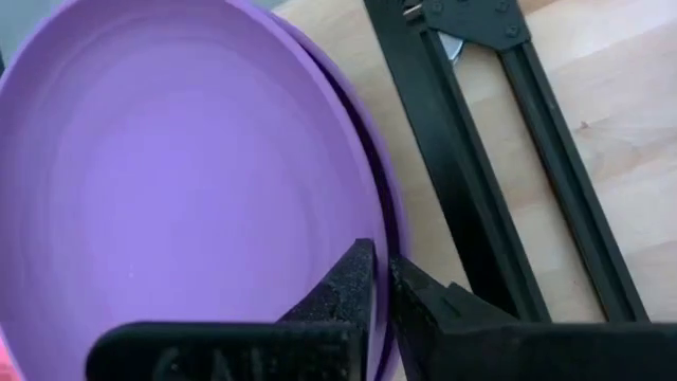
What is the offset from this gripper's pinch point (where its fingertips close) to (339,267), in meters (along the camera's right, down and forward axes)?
(-0.011, 0.000, -0.025)

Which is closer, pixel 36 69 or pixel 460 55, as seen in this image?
pixel 36 69

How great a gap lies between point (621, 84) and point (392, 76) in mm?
156

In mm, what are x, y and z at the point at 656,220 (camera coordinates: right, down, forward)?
(204, 18, 220)

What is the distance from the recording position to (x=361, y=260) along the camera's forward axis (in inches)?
3.48

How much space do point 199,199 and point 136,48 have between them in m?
0.069

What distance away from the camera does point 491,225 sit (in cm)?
24.9

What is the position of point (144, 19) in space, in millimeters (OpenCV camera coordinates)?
(-79, -70, 137)

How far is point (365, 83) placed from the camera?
0.946 ft

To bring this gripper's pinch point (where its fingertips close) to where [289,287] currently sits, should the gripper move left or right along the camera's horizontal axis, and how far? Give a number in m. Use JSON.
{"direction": "left", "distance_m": 0.031}

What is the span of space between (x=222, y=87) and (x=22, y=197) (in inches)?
4.62

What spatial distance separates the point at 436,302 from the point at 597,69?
0.834ft

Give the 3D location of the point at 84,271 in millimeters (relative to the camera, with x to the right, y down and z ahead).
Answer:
(-126, 38, 167)

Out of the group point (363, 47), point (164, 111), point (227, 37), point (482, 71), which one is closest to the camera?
point (227, 37)

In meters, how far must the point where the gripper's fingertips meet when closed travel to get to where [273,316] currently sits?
0.059

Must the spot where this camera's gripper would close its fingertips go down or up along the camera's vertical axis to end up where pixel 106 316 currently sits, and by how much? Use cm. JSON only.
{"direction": "down", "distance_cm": 4.1}

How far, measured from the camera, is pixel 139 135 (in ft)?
0.510

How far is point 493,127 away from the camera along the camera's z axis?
25.7 cm

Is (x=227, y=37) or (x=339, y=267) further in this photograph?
(x=227, y=37)

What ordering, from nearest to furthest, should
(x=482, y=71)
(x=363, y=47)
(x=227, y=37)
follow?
1. (x=227, y=37)
2. (x=482, y=71)
3. (x=363, y=47)

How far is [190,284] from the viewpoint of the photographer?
0.154 metres

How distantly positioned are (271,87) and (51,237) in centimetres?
13.7

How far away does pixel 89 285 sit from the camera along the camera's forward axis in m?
0.166

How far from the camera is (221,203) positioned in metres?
0.148

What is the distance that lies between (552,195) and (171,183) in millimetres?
244

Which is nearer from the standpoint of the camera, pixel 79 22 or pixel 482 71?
pixel 79 22

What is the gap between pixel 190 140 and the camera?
0.489 feet
